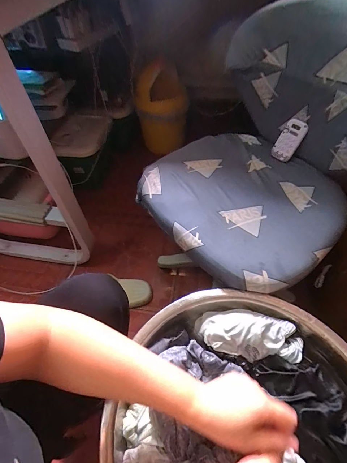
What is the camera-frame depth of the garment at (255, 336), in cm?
42.1
